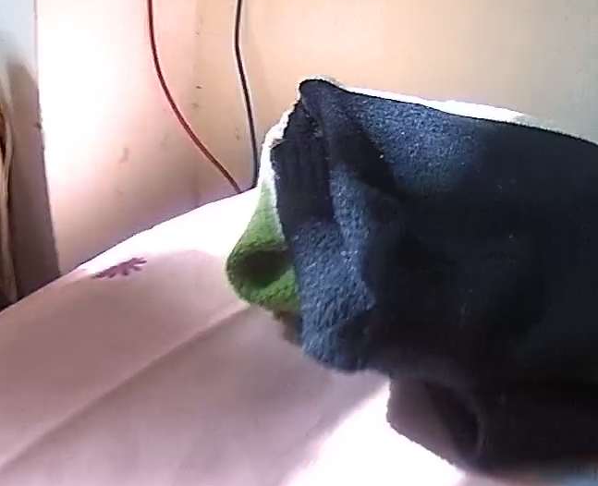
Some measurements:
Depth comparison between the point at x=592, y=230 and the point at x=170, y=289: which is farther?
=> The point at x=170, y=289
depth from camera for the pink floral bedsheet at x=122, y=430
I need it in cm.
=> 22.2 centimetres
Estimate how far the pink floral bedsheet at x=122, y=430 lies from the small dark navy garment at x=519, y=282 in the physical scene. I need it in cm.
=> 14.1 centimetres
